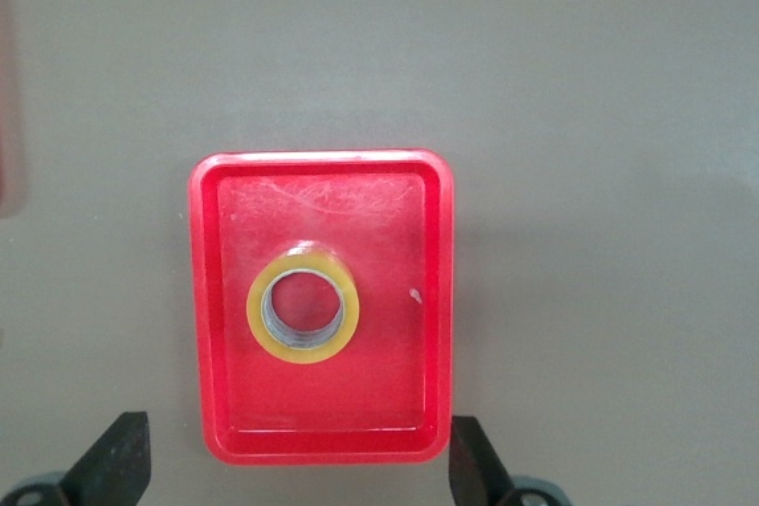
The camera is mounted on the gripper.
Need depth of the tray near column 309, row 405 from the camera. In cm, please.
I'd estimate 57.1 centimetres.
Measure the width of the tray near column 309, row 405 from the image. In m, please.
I'd put it at 0.263 metres.
